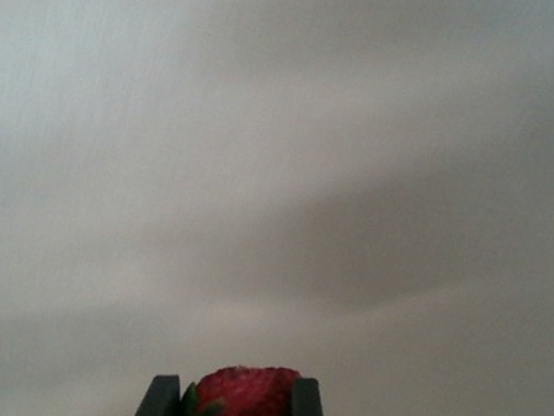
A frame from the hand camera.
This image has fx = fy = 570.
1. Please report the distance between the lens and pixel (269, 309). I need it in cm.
Around 25.2 cm.
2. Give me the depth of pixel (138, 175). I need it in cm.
23.3 cm.
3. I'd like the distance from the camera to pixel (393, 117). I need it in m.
Somewhere near 0.227 m.
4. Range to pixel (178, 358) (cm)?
25.9 cm, roughly.
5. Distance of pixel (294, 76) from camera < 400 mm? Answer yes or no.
Yes
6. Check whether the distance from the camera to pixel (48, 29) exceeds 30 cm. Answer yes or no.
No
